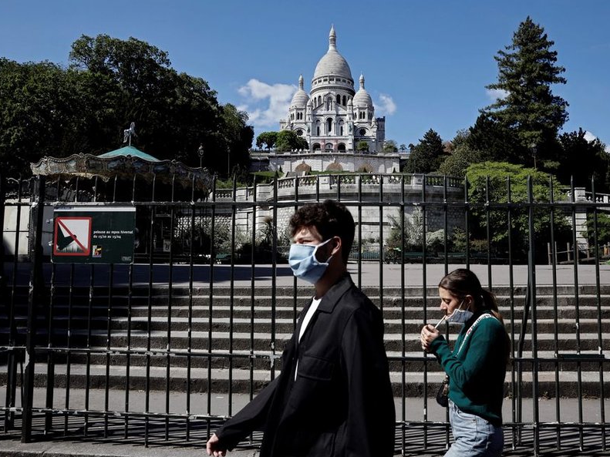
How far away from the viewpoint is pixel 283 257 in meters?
21.3

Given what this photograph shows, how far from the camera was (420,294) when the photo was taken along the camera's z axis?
791 centimetres

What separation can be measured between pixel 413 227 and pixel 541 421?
23.7 meters

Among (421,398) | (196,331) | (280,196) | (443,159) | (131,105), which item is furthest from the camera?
(443,159)

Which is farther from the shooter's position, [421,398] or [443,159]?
[443,159]

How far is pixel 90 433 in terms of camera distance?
15.2 ft

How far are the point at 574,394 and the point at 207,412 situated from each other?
403 centimetres

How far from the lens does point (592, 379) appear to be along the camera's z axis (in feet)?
18.8

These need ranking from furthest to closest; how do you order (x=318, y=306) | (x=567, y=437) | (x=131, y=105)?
(x=131, y=105)
(x=567, y=437)
(x=318, y=306)

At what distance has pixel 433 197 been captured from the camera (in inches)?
1277

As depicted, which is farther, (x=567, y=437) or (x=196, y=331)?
(x=196, y=331)

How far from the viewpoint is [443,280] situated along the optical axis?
9.27 ft

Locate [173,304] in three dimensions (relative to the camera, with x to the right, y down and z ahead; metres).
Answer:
(-2.07, 1.20, 8.06)

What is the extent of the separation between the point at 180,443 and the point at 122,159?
56.2 ft

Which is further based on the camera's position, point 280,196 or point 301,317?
point 280,196

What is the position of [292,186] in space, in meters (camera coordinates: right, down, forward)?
(-0.78, -2.74, 32.62)

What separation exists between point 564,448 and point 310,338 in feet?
11.6

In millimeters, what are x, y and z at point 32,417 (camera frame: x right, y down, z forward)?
(-2526, 1752, 4775)

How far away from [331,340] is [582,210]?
13.6 ft

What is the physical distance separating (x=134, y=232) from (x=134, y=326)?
10.1 ft

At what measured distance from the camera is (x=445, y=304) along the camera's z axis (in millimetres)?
2789

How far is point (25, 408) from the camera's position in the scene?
14.4ft

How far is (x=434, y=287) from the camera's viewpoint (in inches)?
337
